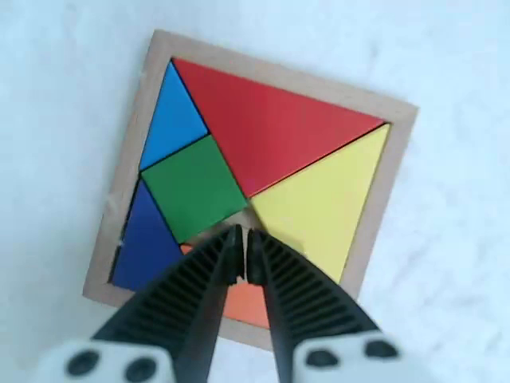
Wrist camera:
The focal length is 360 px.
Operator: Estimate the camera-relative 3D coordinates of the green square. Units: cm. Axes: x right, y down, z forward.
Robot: [-2.9, -0.2, 15.5]
